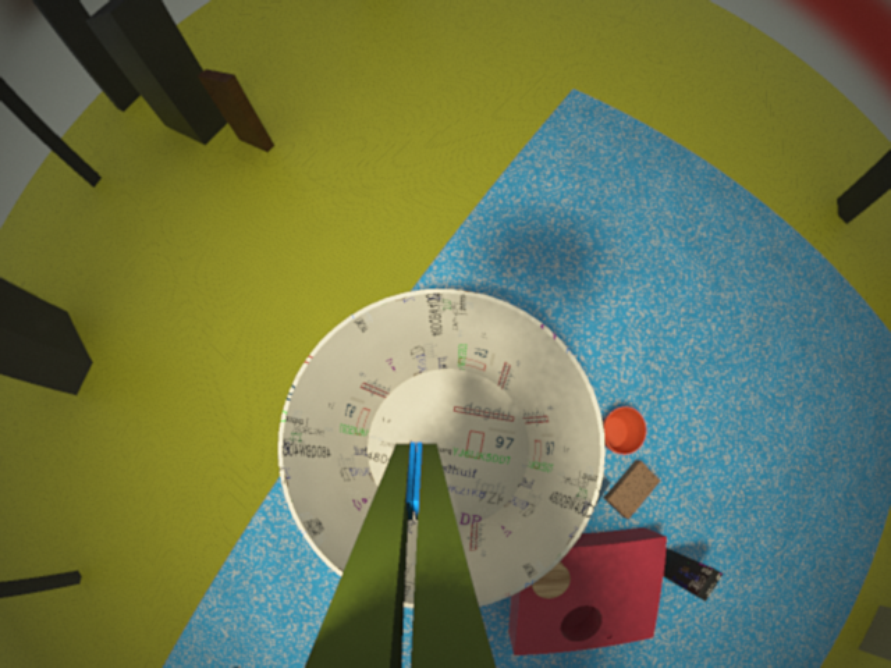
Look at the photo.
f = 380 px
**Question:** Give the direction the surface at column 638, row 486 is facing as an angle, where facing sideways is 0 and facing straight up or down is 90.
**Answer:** Around 90 deg.

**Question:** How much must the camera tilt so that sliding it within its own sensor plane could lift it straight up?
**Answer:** Around 73 deg.

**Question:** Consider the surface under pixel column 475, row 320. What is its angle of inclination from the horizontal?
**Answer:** Around 82 deg.

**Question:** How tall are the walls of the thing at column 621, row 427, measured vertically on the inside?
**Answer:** Around 0.04 m.

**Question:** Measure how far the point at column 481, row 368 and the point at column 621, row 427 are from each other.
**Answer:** Around 0.19 m.

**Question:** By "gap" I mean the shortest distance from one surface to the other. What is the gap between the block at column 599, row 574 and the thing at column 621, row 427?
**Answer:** Around 0.10 m.

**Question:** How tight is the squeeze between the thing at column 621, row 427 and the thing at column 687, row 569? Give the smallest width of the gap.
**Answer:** Around 0.15 m.

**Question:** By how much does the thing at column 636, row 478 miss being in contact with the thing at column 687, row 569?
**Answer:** Around 0.08 m.

